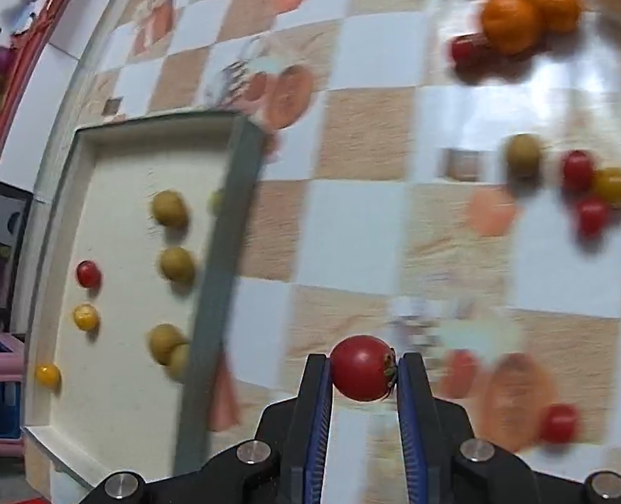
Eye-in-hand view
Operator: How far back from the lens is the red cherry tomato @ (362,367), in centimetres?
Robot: 11.9
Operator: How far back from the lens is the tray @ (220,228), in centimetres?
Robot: 26.7
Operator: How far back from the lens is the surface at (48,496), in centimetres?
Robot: 34.7
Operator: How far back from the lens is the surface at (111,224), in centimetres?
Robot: 35.5
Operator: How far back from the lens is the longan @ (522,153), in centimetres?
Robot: 20.1
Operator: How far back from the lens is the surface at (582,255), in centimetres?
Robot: 19.5
